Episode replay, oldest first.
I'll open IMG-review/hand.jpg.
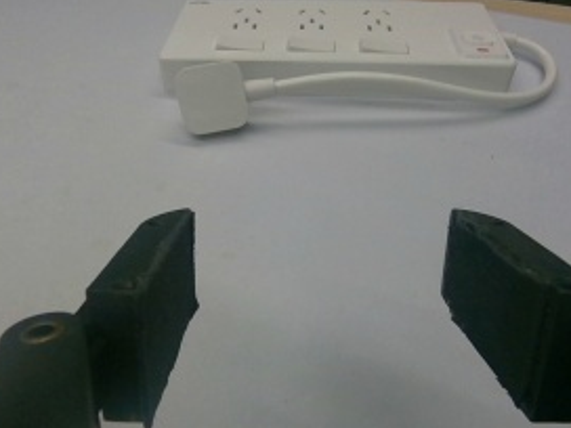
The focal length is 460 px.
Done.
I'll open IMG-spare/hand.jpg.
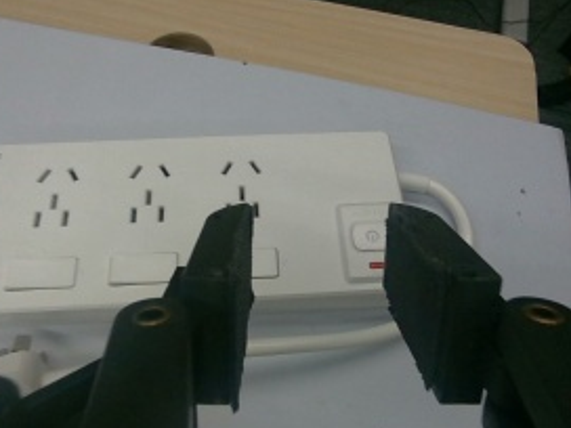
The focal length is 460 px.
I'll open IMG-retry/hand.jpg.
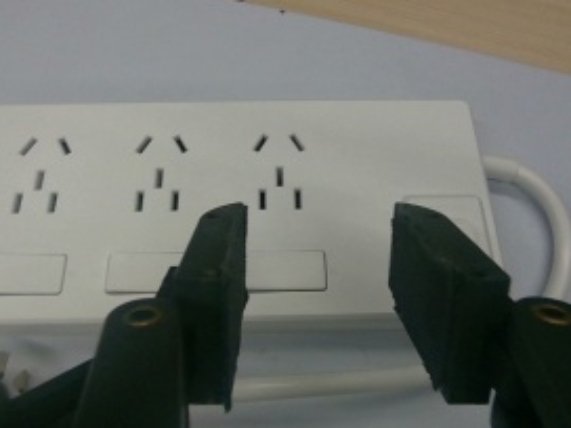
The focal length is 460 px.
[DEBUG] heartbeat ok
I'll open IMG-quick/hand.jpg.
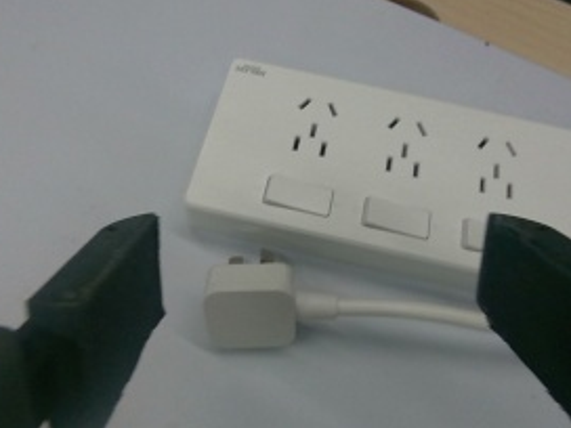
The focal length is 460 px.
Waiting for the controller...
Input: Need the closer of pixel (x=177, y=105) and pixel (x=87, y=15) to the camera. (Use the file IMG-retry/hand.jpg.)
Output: pixel (x=177, y=105)
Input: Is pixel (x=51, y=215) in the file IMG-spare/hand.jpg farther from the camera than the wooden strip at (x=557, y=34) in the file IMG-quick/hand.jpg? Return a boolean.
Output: false
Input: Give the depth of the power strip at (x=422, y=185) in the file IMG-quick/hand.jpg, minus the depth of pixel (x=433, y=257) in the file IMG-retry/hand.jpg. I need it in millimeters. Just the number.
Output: 126
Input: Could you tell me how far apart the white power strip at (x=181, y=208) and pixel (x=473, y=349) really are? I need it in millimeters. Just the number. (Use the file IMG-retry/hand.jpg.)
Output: 112
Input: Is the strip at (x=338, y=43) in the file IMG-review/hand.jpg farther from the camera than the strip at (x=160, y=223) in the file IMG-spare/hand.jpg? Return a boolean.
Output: true
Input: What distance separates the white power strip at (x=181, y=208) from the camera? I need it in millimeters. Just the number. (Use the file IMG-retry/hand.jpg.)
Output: 162
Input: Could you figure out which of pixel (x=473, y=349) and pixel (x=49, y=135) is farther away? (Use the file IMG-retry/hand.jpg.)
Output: pixel (x=49, y=135)
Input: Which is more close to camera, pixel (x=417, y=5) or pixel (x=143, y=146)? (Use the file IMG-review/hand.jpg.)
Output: pixel (x=143, y=146)
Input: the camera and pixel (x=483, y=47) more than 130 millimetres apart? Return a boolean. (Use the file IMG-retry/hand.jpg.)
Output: true
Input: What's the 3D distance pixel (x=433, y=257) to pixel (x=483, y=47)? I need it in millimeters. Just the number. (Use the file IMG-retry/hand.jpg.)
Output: 221
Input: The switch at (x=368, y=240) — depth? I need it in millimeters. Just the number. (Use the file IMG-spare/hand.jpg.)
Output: 207
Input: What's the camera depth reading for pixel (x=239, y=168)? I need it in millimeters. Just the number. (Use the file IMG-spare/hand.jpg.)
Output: 224
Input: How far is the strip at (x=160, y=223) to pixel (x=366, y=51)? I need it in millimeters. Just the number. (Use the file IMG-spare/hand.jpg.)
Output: 210
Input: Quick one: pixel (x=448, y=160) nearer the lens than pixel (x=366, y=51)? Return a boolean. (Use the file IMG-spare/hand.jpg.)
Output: true
